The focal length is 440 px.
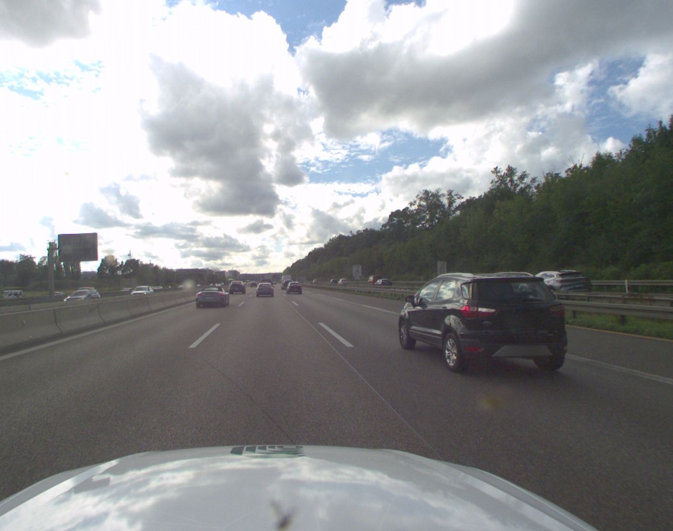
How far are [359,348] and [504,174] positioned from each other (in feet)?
227

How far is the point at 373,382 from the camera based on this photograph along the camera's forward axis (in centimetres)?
672

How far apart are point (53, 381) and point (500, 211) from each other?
189 ft

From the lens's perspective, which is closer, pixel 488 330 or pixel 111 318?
pixel 488 330

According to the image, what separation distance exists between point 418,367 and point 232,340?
5272 millimetres

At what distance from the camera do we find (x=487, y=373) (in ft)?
21.7

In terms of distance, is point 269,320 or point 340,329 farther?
point 269,320

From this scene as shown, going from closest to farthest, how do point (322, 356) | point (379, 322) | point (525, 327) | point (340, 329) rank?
point (525, 327) → point (322, 356) → point (340, 329) → point (379, 322)

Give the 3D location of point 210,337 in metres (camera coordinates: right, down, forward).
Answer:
(-3.52, 1.96, 11.67)

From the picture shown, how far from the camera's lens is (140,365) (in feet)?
25.1

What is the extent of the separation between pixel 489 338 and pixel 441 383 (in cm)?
99

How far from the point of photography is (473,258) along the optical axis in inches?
2351

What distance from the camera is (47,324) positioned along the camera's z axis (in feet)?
38.6

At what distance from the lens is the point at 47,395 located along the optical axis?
543 cm

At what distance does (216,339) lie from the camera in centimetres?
1139

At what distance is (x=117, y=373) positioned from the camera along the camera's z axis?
6.94 meters

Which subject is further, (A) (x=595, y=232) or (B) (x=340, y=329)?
(A) (x=595, y=232)

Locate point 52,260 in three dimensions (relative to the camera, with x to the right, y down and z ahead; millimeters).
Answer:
(-35288, -617, 49545)

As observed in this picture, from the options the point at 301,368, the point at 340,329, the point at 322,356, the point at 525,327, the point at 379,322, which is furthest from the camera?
the point at 379,322

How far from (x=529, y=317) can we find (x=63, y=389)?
257 inches

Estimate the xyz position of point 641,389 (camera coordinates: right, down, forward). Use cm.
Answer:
(396, 166, 669)

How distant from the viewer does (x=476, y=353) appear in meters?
6.94

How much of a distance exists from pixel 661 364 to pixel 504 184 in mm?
70911
